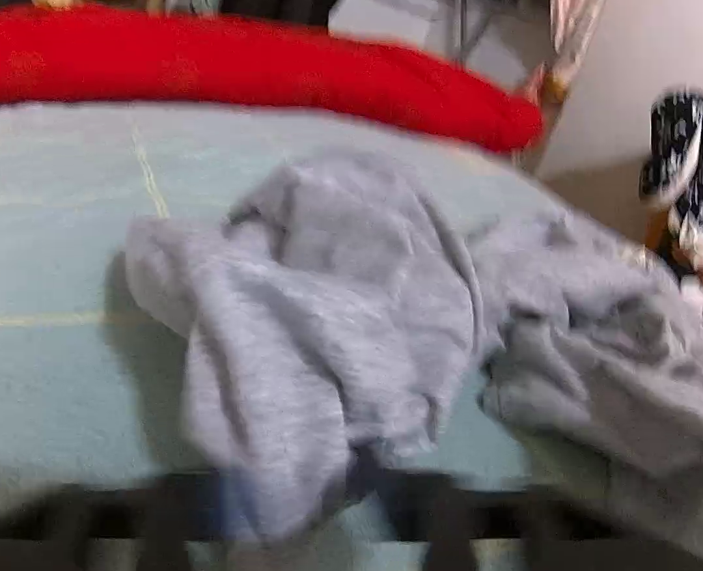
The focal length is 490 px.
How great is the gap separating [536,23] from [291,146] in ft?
6.785

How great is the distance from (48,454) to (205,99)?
1.885 ft

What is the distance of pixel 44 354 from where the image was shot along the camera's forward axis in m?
0.179

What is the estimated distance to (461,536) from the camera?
76 millimetres

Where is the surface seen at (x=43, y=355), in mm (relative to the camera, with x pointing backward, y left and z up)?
(-179, 134, -28)

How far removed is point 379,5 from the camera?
2.322 metres

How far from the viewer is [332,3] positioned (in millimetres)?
1868

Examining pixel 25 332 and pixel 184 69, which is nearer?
pixel 25 332

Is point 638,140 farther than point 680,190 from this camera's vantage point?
Yes

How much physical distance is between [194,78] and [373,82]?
0.302 metres

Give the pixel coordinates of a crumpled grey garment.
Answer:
[346,299]

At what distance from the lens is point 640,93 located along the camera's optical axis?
1521 millimetres

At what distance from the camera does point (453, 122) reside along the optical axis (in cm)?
86.8

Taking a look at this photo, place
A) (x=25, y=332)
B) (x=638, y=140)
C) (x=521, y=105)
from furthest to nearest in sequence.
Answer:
1. (x=638, y=140)
2. (x=521, y=105)
3. (x=25, y=332)

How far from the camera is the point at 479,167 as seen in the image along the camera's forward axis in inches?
31.73

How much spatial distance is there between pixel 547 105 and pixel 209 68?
70.98 inches

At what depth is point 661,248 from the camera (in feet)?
3.982

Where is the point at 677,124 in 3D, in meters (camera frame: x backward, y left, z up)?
(-1.070, -0.914, 0.469)
